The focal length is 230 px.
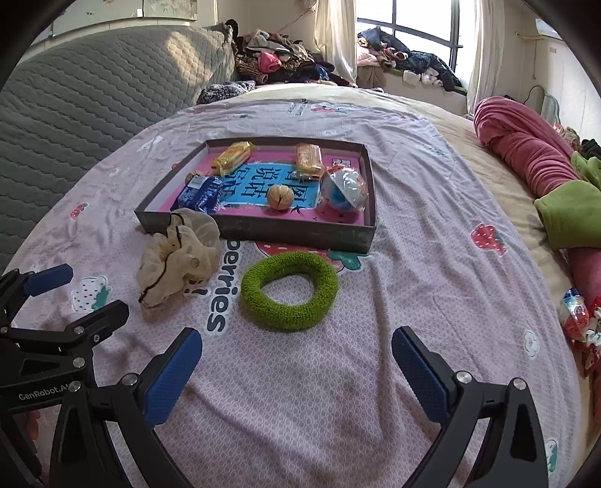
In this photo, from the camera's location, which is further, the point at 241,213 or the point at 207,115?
the point at 207,115

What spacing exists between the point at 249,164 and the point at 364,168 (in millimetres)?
190

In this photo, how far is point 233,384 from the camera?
0.461 feet

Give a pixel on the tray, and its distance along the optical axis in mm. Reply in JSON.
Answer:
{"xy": [259, 227], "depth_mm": 234}

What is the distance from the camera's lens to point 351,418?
0.124 meters

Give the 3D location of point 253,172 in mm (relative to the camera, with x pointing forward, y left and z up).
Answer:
(341, 71, 143)

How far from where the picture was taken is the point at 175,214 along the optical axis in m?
0.214

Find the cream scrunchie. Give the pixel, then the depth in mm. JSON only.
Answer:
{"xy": [180, 259], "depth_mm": 161}

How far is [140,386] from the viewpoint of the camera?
6.0 centimetres

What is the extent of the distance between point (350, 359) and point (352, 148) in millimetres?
344

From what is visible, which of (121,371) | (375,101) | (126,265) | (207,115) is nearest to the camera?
(121,371)

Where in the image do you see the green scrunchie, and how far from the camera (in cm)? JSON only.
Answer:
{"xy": [289, 289], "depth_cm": 20.0}

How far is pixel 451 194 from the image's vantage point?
12.04 inches

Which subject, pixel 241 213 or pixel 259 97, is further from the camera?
pixel 259 97

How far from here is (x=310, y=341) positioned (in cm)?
16.4

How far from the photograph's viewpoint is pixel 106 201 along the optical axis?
31.3 centimetres

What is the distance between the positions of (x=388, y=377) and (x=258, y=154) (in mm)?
394

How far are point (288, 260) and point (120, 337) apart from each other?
178 millimetres

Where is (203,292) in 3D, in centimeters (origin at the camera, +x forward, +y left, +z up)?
(20.0, 8.8, -2.8)

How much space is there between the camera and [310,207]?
0.915 ft
